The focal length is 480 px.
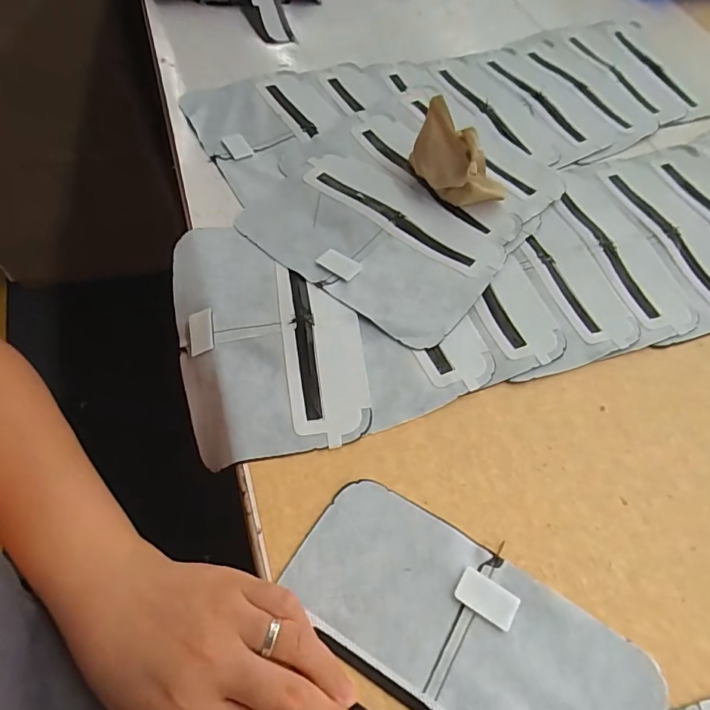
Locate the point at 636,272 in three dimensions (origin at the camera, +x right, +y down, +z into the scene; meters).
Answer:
(0.229, -0.067, 0.384)

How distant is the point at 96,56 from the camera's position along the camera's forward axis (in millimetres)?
791

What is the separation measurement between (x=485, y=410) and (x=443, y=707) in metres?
0.168

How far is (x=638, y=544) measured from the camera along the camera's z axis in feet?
0.898

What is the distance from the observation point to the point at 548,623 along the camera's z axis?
0.246 metres

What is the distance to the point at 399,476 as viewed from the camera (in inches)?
11.34

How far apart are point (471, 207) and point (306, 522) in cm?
28.0

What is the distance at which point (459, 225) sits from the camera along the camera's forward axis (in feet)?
1.280

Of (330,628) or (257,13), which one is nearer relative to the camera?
(330,628)

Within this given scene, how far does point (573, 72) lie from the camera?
0.524m

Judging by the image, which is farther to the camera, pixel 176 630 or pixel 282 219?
pixel 282 219

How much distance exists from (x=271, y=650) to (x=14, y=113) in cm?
112.4

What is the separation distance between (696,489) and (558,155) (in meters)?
0.316

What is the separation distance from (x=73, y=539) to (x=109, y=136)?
2.923ft

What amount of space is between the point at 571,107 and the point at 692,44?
0.221 metres

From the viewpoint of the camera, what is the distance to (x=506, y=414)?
0.312 meters

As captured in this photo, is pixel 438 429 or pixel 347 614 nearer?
pixel 347 614

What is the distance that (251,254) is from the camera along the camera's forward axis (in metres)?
0.369

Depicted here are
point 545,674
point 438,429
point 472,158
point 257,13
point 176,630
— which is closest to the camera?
point 176,630

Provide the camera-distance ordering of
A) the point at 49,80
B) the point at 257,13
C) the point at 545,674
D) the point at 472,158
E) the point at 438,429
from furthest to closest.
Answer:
the point at 49,80
the point at 257,13
the point at 472,158
the point at 438,429
the point at 545,674

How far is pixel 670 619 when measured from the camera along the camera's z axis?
25.2 centimetres

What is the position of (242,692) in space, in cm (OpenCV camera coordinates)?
(-4.7, 14.3, 19.7)

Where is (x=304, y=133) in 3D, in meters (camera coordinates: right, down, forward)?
(-0.045, -0.201, 0.441)
